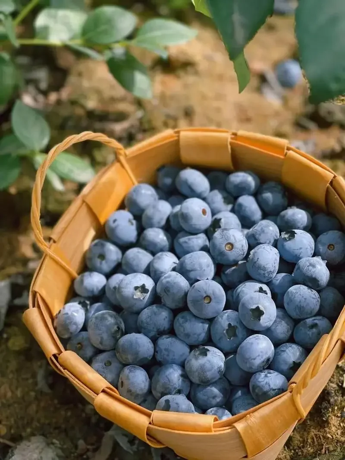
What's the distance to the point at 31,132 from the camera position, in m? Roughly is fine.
It's 0.39 m away.

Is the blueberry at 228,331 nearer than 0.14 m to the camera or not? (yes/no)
No

